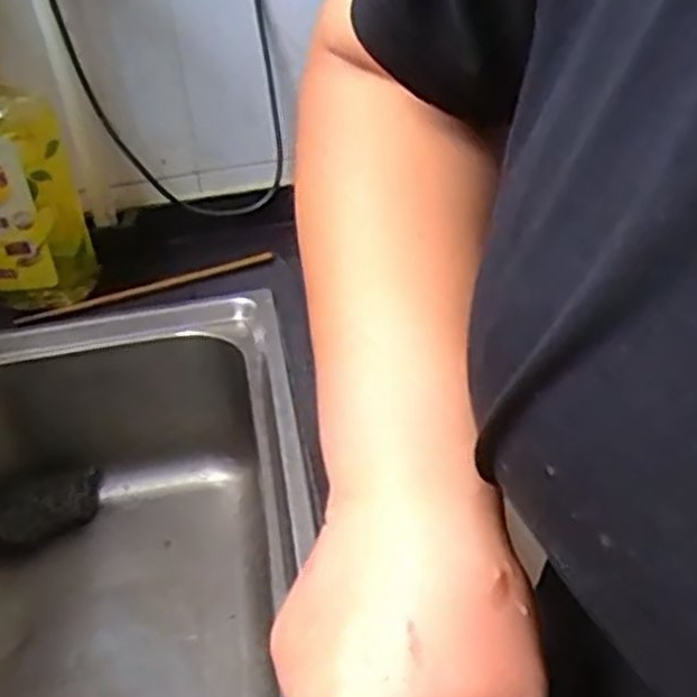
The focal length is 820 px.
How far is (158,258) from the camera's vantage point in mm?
895

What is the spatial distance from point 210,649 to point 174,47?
61.7 centimetres

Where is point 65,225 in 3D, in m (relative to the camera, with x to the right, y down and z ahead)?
(-0.286, -0.122, 0.835)

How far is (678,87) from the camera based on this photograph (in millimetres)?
167

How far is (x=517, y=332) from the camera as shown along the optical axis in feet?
0.640

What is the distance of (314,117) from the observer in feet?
1.134

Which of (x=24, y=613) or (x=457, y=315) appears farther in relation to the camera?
(x=24, y=613)

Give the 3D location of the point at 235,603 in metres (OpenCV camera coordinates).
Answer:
(-0.099, 0.225, 0.697)

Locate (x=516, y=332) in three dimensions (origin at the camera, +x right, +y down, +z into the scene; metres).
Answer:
(0.039, -0.003, 0.196)

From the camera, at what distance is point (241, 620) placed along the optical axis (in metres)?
0.682

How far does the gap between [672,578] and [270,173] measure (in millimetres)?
890

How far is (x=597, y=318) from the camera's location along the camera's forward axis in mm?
172

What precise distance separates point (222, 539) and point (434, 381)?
1.832 feet

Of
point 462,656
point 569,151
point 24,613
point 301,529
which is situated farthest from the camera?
point 24,613

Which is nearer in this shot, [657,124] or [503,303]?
[657,124]

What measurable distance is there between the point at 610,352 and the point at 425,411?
0.305 feet

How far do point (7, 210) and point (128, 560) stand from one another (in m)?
0.362

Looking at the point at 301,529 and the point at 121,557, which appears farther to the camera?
the point at 121,557

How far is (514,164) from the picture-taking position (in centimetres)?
22.2

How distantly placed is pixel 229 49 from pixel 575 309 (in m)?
0.834

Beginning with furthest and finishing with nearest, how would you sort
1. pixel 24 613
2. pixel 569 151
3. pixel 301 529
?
1. pixel 24 613
2. pixel 301 529
3. pixel 569 151

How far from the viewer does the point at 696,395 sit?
0.523 feet

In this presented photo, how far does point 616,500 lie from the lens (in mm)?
173
